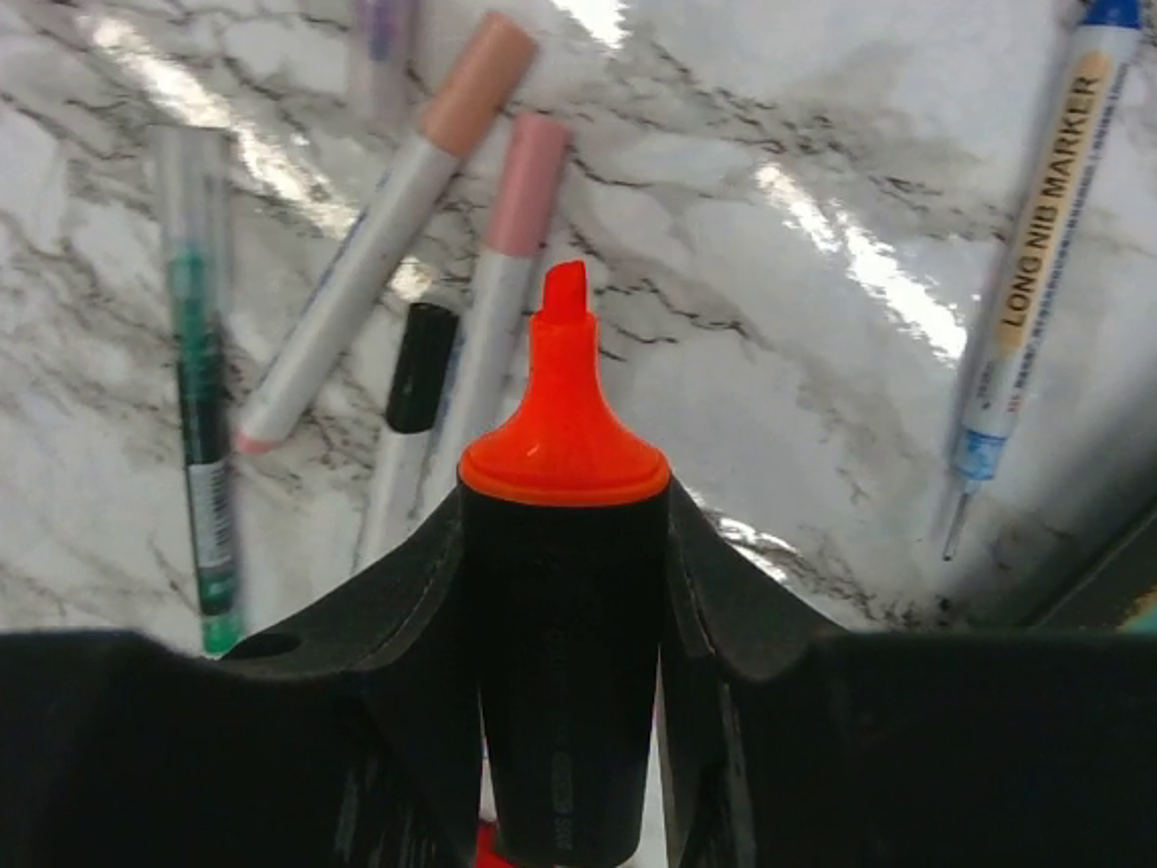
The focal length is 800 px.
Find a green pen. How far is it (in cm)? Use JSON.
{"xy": [186, 152], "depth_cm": 18.2}
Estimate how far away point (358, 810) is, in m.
0.062
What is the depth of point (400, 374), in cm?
19.1
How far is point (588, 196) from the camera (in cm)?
18.1
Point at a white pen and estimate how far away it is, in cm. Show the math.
Location: (536, 152)
Edges: (467, 311), (518, 325)
Span in the image = √((518 - 467)² + (325 - 311)²) = 53 px
True span ≈ 1.2 cm
Depth = focal length · true span / span in the image = 800 · 1.2 / 53 = 18.1 cm
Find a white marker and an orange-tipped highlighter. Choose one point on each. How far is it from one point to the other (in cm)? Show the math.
White marker: pixel (501, 49), depth ≈ 16.7 cm
Orange-tipped highlighter: pixel (564, 493), depth ≈ 10.4 cm
Offset across the image ≈ 8.7 cm
Depth offset = 16.7 - 10.4 = 6.3 cm
Total distance = √(offset across the image² + depth offset²) = √(8.7² + 6.3²) = 10.7 cm
